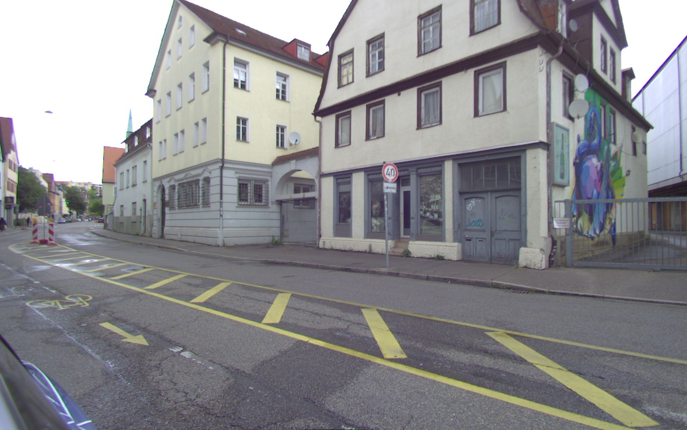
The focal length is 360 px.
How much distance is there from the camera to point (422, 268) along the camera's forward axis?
35.4 ft

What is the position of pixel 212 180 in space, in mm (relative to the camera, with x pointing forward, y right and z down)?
(19442, -6826, -1756)

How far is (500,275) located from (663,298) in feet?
10.4

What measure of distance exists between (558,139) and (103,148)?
65.4 metres

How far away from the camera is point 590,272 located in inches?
385

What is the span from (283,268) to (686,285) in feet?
33.3

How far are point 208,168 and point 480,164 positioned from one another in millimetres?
14432

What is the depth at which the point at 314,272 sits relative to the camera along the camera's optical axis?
10872 millimetres

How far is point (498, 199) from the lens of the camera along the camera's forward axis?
1161 cm

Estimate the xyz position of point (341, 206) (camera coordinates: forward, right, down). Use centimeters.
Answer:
(1690, 16, -35)

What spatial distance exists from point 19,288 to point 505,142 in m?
13.2

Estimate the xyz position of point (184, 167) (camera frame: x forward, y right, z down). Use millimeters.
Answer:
(22312, -9576, -2817)

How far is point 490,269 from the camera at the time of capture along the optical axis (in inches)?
407

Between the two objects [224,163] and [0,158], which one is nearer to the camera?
[224,163]

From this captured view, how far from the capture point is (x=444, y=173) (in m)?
12.8

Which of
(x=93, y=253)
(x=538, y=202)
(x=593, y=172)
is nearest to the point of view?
(x=538, y=202)

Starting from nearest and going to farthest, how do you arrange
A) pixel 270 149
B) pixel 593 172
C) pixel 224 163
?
1. pixel 593 172
2. pixel 224 163
3. pixel 270 149

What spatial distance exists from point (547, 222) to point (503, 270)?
2.09 m

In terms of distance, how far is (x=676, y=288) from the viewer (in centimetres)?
759

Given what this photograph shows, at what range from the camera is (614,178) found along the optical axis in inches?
619

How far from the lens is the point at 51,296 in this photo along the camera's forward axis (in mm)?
6940

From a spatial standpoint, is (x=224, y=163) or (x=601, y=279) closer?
(x=601, y=279)

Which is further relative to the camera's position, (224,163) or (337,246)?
(224,163)
